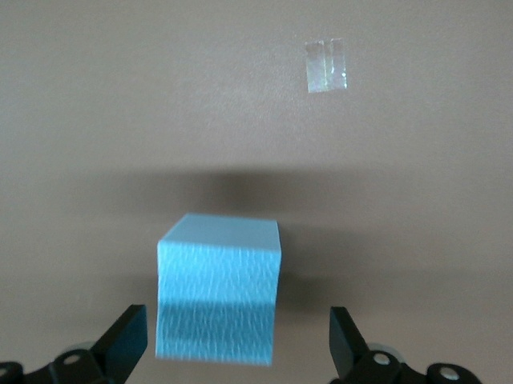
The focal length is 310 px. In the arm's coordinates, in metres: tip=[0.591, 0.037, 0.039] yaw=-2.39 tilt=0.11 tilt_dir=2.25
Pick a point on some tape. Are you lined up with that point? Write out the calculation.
Tape: at (325, 66)
Where the gripper would land: (239, 312)
Error right in the picture ≈ 0.053 m
Error up in the picture ≈ 0.133 m
Picture right, in the arm's axes = (cos(yaw), sin(yaw)) = (cos(-2.39), sin(-2.39)) = (-0.731, -0.683)
Picture up, in the arm's axes = (-sin(yaw), cos(yaw)) = (0.683, -0.731)
Move = error right * picture right + error up * picture up = 0.053 * (-0.731, -0.683) + 0.133 * (0.683, -0.731) = (0.052, -0.133) m
New position = tip + move = (0.591, 0.037) + (0.052, -0.133) = (0.643, -0.096) m
Length of the move = sqrt(0.052^2 + (-0.133)^2) = 0.143 m
Lined up (within 0.02 m)? 0.143 >= 0.02, so no
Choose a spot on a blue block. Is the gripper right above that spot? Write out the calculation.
Blue block: at (218, 298)
Where the gripper would land: (239, 312)
Error right in the picture ≈ -0.008 m
Error up in the picture ≈ 0.018 m
Picture right, in the arm's axes = (cos(yaw), sin(yaw)) = (cos(-2.39), sin(-2.39)) = (-0.731, -0.683)
Picture up, in the arm's axes = (-sin(yaw), cos(yaw)) = (0.683, -0.731)
Move = error right * picture right + error up * picture up = -0.008 * (-0.731, -0.683) + 0.018 * (0.683, -0.731) = (0.018, -0.008) m
New position = tip + move = (0.591, 0.037) + (0.018, -0.008) = (0.609, 0.029) m
Length of the move = sqrt(0.018^2 + (-0.008)^2) = 0.01970 m
Lined up (within 0.02 m)? 0.01970 < 0.02, so yes
